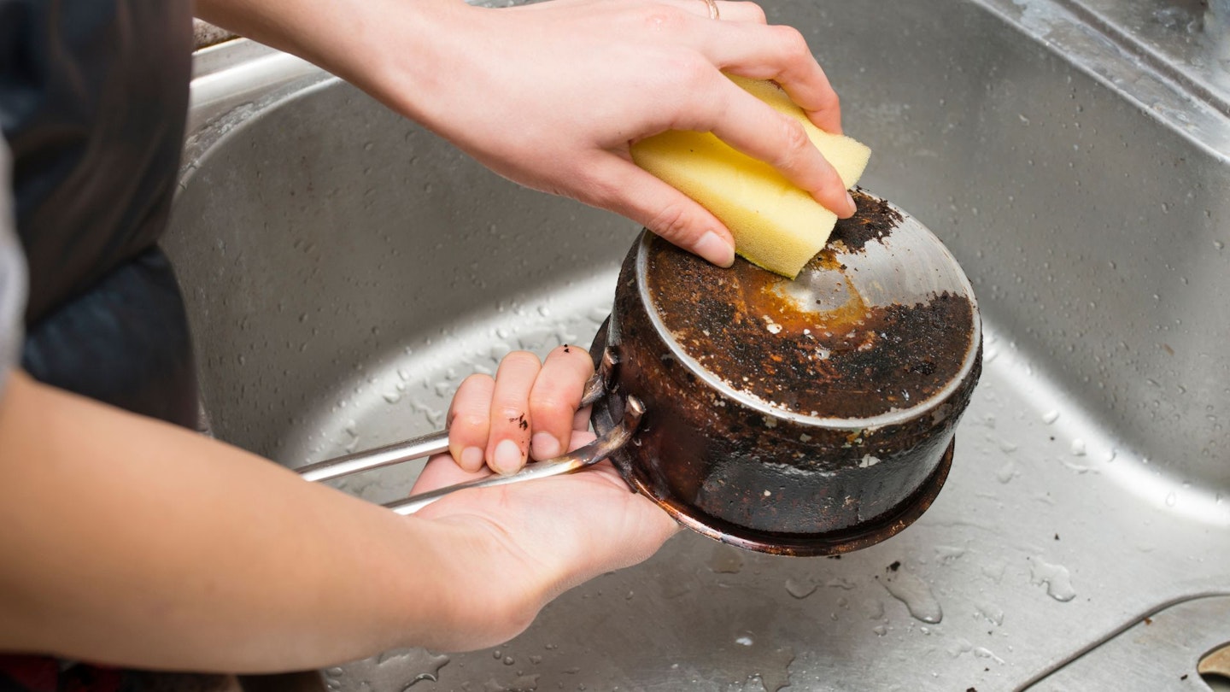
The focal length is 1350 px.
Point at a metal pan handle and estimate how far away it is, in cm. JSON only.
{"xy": [442, 446], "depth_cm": 54.9}
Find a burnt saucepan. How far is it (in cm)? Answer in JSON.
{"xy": [777, 389], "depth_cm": 47.3}
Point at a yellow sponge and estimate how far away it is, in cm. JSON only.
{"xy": [755, 184], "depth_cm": 51.5}
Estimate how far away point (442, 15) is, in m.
0.508
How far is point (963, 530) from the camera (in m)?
0.690
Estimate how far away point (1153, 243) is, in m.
0.677
